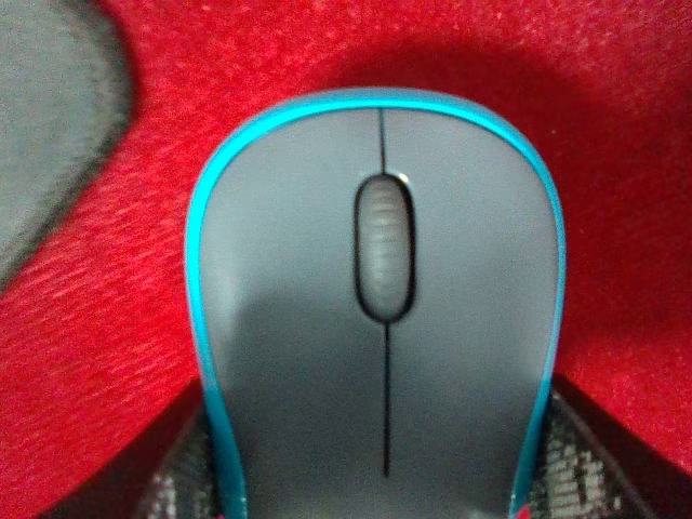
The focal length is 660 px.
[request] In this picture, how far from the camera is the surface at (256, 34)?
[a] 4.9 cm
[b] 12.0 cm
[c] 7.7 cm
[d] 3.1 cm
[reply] b
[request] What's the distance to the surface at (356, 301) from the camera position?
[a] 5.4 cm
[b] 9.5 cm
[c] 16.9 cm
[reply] b
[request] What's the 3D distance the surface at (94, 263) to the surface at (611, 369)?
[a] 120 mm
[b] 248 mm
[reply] a
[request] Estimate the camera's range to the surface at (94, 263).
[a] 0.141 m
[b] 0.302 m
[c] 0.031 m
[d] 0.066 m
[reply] a
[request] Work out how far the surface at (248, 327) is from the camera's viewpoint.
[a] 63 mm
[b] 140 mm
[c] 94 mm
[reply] c
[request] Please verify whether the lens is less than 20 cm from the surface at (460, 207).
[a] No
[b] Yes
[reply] b
